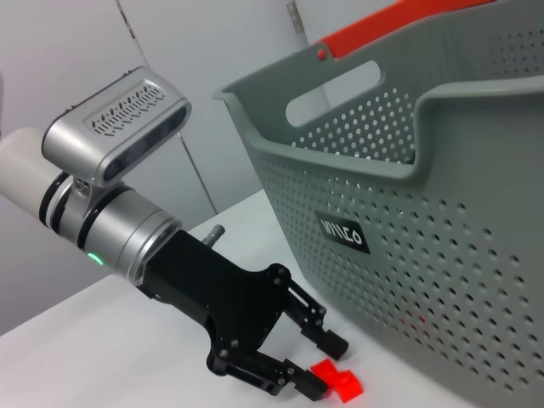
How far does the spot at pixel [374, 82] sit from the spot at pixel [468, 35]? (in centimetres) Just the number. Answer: 24.4
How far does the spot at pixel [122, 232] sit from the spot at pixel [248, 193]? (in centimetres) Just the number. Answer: 50.8
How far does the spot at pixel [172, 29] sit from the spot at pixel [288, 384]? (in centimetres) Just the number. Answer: 54.0
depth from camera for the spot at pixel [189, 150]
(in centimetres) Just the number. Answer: 79.0
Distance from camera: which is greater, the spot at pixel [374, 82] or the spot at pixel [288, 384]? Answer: spot at pixel [374, 82]
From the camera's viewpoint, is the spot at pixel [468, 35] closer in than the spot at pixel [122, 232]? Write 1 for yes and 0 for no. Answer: 0
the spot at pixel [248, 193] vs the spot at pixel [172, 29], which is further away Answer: spot at pixel [248, 193]
